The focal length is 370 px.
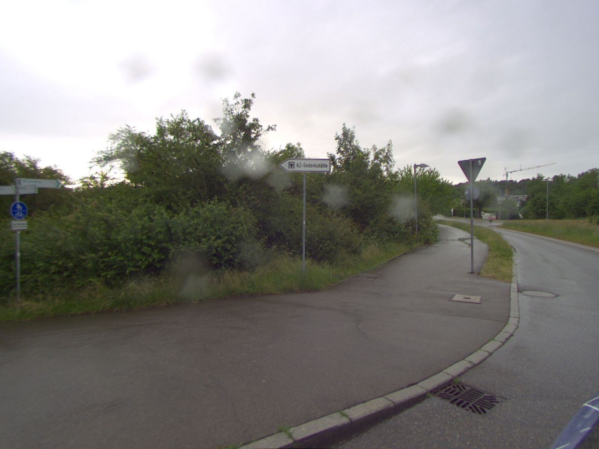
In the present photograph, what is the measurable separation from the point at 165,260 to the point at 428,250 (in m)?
12.7

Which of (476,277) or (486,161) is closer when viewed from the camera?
(476,277)

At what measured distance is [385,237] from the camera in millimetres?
18877

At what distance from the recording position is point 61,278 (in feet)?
29.5

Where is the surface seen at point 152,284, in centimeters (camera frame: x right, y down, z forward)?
(-372, 145, 939)

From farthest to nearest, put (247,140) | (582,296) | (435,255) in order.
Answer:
(435,255)
(247,140)
(582,296)

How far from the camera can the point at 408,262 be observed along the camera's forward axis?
13.8 metres

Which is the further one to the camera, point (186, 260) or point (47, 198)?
point (47, 198)

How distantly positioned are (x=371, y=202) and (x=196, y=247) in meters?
11.5

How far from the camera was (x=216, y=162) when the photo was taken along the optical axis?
38.0 feet

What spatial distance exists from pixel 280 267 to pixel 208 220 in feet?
7.55

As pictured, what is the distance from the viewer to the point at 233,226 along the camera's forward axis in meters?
10.4

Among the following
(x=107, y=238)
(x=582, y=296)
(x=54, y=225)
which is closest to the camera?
(x=582, y=296)

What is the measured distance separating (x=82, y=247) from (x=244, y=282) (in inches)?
167

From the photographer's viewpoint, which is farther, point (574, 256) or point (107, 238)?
point (574, 256)

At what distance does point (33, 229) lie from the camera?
33.5 feet

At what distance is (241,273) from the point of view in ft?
31.2

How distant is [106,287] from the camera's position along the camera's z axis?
8.97m

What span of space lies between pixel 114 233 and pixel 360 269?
746 centimetres

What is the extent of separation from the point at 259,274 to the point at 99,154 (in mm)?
10039

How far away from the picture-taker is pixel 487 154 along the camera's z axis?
34.4 ft

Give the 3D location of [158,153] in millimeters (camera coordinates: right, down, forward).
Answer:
(-5803, -2789, 15189)

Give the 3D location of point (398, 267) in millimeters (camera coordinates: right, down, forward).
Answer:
(3351, 1403, 12588)
